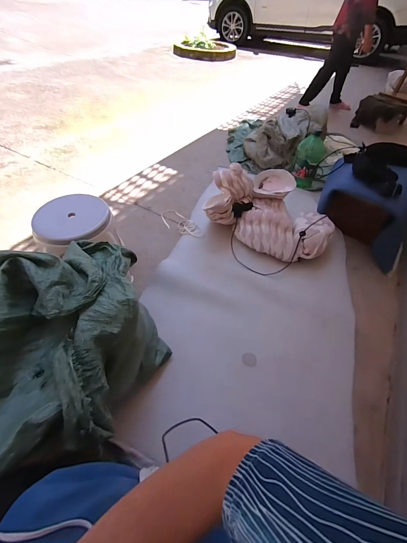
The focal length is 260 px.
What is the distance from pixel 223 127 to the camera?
2.270 meters

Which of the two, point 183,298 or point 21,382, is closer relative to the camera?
point 21,382

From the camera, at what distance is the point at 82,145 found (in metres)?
1.910

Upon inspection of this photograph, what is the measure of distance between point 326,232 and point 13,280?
45.22 inches

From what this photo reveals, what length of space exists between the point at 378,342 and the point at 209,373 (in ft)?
2.046

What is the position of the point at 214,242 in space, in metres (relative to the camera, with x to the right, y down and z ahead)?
(0.055, -0.150, 1.260)

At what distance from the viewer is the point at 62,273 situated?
62.8cm

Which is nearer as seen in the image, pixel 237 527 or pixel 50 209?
pixel 237 527

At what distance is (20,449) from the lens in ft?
1.618

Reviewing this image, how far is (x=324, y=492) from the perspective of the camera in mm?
206

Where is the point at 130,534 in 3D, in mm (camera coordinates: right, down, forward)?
(-60, 212, 250)

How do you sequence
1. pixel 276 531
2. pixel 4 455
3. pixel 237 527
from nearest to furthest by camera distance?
pixel 276 531 → pixel 237 527 → pixel 4 455

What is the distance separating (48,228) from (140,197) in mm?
703

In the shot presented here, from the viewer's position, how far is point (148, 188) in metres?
1.542

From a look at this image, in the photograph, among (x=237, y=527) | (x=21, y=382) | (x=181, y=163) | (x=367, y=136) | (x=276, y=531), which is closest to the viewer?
(x=276, y=531)

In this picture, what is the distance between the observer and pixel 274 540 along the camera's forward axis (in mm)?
202

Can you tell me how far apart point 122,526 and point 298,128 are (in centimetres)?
202.9

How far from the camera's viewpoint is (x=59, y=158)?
5.727ft

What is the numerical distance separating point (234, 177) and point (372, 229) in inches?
27.29

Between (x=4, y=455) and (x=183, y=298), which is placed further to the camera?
(x=183, y=298)

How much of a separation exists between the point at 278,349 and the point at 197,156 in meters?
1.439

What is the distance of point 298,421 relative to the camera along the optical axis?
0.970m

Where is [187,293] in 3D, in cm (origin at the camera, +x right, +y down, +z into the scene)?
(-6.1, 7.6, 105.6)
